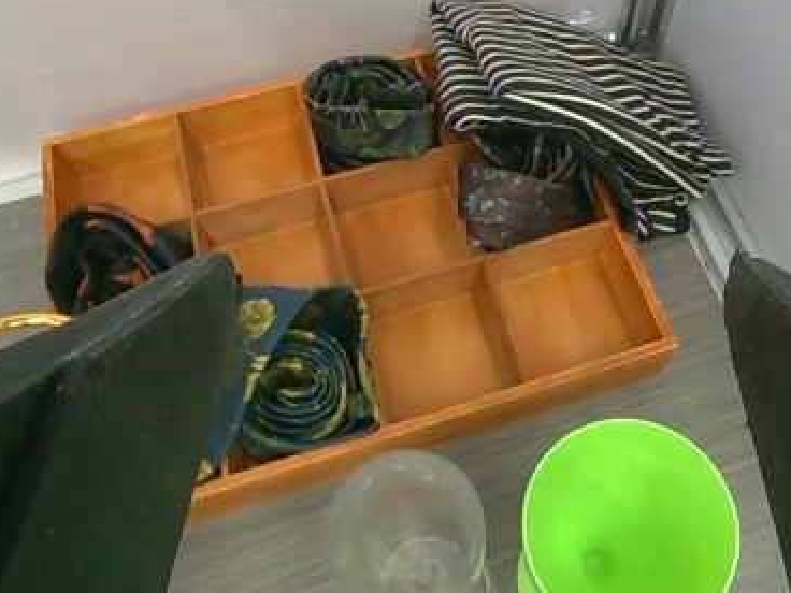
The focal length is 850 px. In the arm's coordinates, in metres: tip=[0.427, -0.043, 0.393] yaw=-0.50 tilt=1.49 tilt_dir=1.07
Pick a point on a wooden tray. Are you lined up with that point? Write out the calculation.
Wooden tray: pixel (484, 340)
Going straight down, the gripper lands at: (477, 509)
Gap right in the picture ≈ 0.003 m
Gap up in the picture ≈ 0.150 m
Picture right, in the arm's axes = (cos(yaw), sin(yaw)) = (cos(-0.50), sin(-0.50)) = (0.878, -0.479)
Picture up, in the arm's axes = (-sin(yaw), cos(yaw)) = (0.479, 0.878)
Move = gap right × picture right + gap up × picture up = 0.003 × (0.878, -0.479) + 0.150 × (0.479, 0.878) = (0.074, 0.130) m
New position = tip + move = (0.427, -0.043) + (0.074, 0.130) = (0.501, 0.087) m
Length of the move = √(0.074² + 0.130²) = 0.150 m
Lined up (within 0.02 m)? 0.150 ≥ 0.02, so no
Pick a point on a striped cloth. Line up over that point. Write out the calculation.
Striped cloth: pixel (523, 71)
Going straight down, the gripper lands at: (477, 509)
Gap right in the picture ≈ 0.024 m
Gap up in the picture ≈ 0.273 m
Picture right, in the arm's axes = (cos(yaw), sin(yaw)) = (cos(-0.50), sin(-0.50)) = (0.878, -0.479)
Picture up, in the arm's axes = (-sin(yaw), cos(yaw)) = (0.479, 0.878)
Move = gap right × picture right + gap up × picture up = 0.024 × (0.878, -0.479) + 0.273 × (0.479, 0.878) = (0.152, 0.228) m
New position = tip + move = (0.427, -0.043) + (0.152, 0.228) = (0.579, 0.185) m
Length of the move = √(0.152² + 0.228²) = 0.274 m
Already lined up (within 0.02 m)? 0.274 ≥ 0.02, so no
